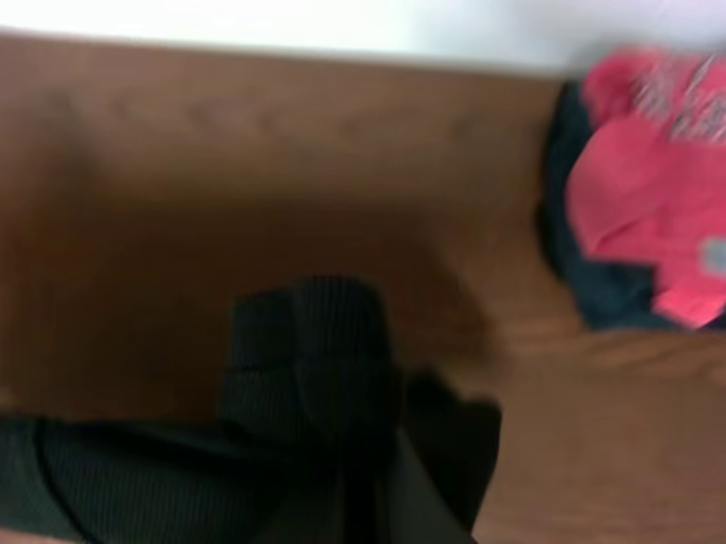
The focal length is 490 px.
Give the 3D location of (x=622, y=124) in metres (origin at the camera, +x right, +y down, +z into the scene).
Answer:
(0.223, -0.127, 0.423)

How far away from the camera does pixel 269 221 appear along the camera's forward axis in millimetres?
578

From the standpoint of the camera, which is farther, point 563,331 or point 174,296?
point 174,296

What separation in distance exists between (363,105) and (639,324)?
39.5 cm

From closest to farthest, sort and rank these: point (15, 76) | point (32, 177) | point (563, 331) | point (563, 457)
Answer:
point (563, 457) → point (563, 331) → point (32, 177) → point (15, 76)

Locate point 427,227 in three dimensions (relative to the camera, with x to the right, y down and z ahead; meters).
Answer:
(0.073, -0.051, 0.562)

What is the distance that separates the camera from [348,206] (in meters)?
0.58

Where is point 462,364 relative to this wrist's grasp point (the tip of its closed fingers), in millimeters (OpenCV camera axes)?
(105, 63, 422)

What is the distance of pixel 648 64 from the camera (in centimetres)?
43.6

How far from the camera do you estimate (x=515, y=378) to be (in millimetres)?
509

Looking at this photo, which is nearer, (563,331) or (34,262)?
(563,331)

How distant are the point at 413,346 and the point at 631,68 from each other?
0.33m

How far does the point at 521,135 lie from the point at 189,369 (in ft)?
1.53

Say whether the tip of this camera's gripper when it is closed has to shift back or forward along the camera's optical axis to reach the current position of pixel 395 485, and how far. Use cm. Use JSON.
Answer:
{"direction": "back", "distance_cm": 2.7}

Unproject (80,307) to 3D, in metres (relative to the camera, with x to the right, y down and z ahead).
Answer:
(-0.330, 0.041, 0.566)

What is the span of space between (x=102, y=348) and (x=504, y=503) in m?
0.46

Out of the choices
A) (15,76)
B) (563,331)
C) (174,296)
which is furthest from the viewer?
(15,76)

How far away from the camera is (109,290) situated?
0.57 meters

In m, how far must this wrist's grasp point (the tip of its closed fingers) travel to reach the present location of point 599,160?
0.43

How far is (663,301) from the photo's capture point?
1.437 feet

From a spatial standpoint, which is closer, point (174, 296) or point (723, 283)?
point (723, 283)

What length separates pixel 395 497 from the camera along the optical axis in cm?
6.4

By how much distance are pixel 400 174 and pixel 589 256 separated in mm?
230

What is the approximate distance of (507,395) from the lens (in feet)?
1.66

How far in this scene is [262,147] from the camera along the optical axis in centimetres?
60.7

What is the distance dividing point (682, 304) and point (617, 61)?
0.23m

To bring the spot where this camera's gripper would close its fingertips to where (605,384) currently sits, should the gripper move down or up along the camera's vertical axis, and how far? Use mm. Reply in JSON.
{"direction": "down", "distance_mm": 80}
